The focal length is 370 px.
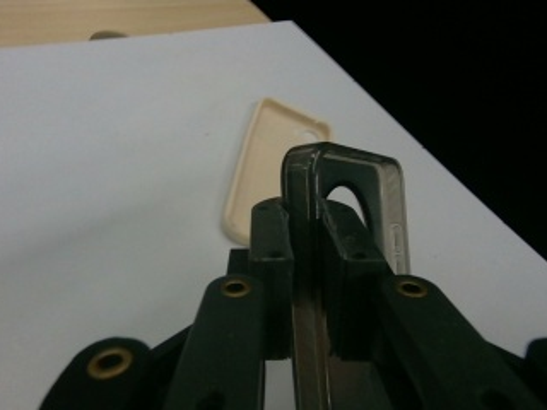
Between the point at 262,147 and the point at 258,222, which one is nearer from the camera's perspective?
the point at 258,222

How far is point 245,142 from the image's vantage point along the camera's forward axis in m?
0.325

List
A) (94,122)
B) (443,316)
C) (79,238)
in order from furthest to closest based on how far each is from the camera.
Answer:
1. (94,122)
2. (79,238)
3. (443,316)

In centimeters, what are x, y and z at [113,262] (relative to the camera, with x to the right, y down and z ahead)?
(-9.6, 3.5, 22.2)

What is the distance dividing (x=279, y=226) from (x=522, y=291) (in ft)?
1.212

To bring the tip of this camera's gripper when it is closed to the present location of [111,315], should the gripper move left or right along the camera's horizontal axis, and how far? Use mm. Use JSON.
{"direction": "left", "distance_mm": 98}

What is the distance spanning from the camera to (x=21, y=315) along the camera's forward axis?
0.613ft

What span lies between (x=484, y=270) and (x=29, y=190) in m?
0.386

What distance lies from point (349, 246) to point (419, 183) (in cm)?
34.8

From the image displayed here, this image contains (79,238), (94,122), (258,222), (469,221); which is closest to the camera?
(258,222)

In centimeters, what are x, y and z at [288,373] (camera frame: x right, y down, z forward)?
(0.9, 10.3, 22.7)

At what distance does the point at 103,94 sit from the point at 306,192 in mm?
253

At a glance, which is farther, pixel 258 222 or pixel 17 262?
pixel 17 262

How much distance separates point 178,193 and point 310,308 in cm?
19.4

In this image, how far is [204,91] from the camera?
13.78 inches

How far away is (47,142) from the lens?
0.822ft

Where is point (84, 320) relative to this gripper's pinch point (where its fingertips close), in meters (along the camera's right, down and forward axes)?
(-0.110, 0.055, 0.084)

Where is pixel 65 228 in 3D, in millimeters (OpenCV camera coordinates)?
(-126, 14, 222)

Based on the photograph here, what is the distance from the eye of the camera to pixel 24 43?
1.046 ft

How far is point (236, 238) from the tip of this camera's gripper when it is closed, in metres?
0.158

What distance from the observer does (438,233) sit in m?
0.365

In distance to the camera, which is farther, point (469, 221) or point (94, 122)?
point (469, 221)

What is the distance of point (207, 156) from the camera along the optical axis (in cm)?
30.3

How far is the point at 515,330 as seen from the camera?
328 mm

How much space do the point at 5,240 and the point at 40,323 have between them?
0.054 metres

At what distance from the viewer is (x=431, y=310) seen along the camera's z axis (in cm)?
6.6

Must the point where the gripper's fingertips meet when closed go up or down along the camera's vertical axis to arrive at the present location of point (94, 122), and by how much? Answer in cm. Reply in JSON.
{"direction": "up", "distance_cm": 7.0}
